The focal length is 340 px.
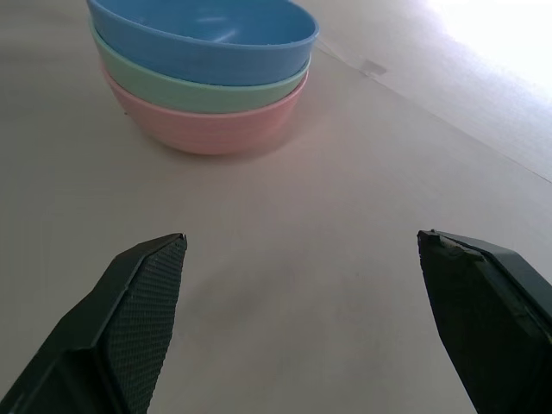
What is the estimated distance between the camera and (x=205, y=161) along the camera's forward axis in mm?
227

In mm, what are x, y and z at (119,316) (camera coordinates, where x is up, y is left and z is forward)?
(-20, 28, 62)

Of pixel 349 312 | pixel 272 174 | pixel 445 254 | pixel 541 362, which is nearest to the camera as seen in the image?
pixel 541 362

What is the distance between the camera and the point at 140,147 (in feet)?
0.736

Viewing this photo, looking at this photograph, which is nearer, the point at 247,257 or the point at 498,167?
the point at 247,257

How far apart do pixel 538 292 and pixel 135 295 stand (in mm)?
76

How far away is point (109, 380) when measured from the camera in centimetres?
5.9

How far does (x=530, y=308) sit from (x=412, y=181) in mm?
200

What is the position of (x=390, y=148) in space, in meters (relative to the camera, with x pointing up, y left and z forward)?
(0.046, -0.095, 0.270)

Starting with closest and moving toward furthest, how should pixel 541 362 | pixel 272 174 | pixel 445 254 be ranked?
1. pixel 541 362
2. pixel 445 254
3. pixel 272 174

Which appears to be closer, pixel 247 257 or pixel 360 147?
pixel 247 257

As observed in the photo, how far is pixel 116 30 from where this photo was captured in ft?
0.547

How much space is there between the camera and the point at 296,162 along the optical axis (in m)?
0.244

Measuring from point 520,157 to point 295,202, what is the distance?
21.6 centimetres

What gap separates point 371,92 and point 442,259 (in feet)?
0.892

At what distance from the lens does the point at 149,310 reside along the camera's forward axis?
74 mm

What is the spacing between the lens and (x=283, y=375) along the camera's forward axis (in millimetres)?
143

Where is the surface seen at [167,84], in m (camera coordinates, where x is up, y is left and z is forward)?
(0.064, 0.054, 0.176)

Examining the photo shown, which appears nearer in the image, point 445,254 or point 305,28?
point 445,254

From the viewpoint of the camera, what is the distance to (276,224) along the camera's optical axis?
0.674ft

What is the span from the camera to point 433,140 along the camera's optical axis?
28.9 cm

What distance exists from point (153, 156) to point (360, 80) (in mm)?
219

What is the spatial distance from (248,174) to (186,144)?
0.044m
